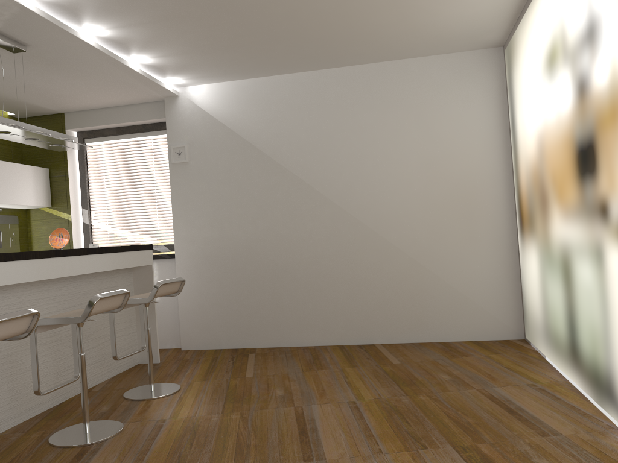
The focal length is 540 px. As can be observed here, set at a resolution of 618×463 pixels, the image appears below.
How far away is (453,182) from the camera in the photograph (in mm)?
5109

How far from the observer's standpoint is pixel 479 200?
16.6ft

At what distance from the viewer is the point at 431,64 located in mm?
5139

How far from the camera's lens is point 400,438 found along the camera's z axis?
284 cm

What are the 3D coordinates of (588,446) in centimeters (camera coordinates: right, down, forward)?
(135, 104, 258)

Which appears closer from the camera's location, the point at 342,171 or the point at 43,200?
the point at 342,171

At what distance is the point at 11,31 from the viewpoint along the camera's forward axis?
3.71 metres

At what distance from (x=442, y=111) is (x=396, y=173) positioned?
0.73m

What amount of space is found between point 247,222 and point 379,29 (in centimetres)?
226

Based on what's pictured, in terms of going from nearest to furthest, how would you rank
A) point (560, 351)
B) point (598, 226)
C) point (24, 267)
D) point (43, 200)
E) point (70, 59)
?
point (598, 226) → point (24, 267) → point (560, 351) → point (70, 59) → point (43, 200)

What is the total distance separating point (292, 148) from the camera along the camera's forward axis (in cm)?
539

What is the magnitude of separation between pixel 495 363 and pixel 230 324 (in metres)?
2.63

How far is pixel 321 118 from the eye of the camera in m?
5.33

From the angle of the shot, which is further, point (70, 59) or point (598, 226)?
point (70, 59)

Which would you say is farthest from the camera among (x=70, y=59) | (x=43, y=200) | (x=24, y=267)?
(x=43, y=200)

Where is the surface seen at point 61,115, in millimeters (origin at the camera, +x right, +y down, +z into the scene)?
(-2759, -1297, 5974)

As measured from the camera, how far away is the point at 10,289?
355cm

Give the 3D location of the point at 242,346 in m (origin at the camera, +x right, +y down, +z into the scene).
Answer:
(-0.68, 1.18, 5.49)

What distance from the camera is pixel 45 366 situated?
3.83 m

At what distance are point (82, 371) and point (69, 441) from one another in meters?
0.40

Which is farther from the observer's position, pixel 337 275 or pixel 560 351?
pixel 337 275

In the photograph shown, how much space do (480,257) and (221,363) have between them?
2.61 meters

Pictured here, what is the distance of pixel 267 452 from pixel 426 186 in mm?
3155
